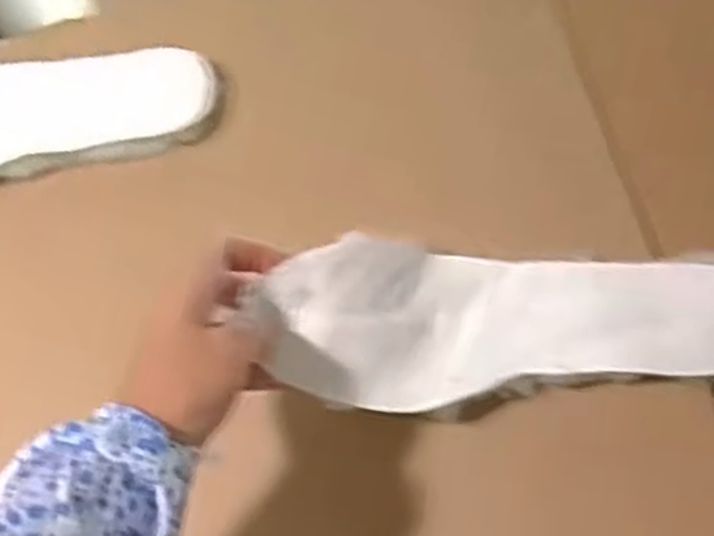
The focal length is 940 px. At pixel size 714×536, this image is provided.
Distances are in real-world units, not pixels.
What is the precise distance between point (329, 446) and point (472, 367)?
92 mm

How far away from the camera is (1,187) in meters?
0.622

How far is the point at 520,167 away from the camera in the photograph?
1.906 feet

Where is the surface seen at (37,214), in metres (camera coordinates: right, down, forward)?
(-0.195, -0.032, 0.617)

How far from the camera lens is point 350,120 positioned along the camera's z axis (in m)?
0.613

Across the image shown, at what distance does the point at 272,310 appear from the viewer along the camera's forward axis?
487mm

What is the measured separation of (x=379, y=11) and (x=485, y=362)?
0.258 m

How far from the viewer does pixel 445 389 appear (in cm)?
49.4

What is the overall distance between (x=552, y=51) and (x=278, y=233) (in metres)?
0.208

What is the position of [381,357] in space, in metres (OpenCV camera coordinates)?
(0.014, 0.047, 0.496)

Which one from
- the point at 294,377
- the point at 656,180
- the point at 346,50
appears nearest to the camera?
the point at 294,377

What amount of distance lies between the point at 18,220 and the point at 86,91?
0.297ft

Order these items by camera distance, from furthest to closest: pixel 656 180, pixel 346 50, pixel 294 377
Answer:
pixel 346 50
pixel 656 180
pixel 294 377

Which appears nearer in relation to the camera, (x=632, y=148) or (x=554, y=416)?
(x=554, y=416)

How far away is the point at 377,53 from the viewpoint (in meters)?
0.621

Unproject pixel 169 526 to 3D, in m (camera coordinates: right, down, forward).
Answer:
(-0.077, 0.108, 0.398)

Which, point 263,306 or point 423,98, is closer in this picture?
point 263,306

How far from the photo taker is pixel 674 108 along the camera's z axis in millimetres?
567

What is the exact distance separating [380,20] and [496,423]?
0.280 m

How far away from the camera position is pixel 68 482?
0.388 meters

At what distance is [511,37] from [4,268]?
34.7 centimetres

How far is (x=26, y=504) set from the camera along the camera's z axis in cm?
38.0

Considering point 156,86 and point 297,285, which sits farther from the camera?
point 156,86
